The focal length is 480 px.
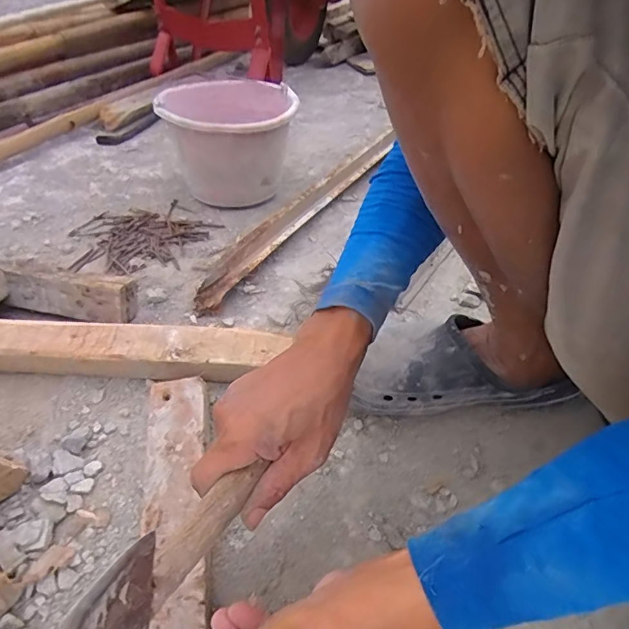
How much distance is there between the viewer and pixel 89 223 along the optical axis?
782 mm

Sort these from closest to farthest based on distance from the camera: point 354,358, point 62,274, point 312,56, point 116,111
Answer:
1. point 354,358
2. point 62,274
3. point 116,111
4. point 312,56

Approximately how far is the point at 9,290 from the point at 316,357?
467 millimetres

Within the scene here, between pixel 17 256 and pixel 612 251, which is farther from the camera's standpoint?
pixel 17 256

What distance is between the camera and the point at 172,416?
447 millimetres

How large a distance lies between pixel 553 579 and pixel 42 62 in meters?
1.546

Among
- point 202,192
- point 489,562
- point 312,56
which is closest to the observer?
point 489,562

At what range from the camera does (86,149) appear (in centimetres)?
101.9

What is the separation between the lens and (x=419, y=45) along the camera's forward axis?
0.674 ft

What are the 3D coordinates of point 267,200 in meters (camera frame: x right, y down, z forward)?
(-0.081, -0.198, 0.831)

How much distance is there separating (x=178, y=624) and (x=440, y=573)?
0.190m

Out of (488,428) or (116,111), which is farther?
(116,111)

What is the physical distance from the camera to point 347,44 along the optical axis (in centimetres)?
160.0

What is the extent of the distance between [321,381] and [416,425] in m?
0.205

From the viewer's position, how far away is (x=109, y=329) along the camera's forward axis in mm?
535

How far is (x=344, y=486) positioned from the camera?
17.18 inches

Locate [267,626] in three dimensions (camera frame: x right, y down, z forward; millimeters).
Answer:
(-26, 173, 265)

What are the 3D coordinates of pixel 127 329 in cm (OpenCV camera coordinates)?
(-21.0, 1.6, 53.6)

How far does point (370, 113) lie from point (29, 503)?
45.09 inches

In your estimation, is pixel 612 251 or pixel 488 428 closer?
pixel 612 251

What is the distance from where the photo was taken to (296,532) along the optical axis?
40.4cm

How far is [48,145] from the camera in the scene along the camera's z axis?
3.284 ft

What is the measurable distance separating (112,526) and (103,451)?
7.8cm
